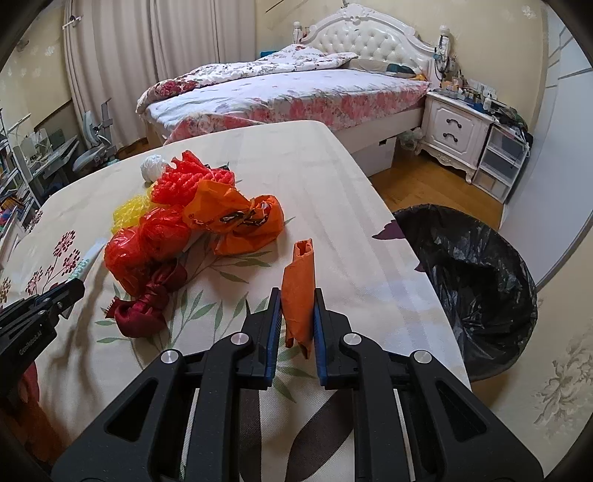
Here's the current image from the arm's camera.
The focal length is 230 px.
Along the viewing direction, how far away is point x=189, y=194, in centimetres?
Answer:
16.0
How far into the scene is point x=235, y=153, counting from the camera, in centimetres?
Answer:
31.2
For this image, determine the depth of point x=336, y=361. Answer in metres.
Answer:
0.069
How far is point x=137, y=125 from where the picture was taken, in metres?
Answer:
1.999
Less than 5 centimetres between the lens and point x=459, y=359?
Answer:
No.
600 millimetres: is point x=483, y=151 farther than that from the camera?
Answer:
Yes.
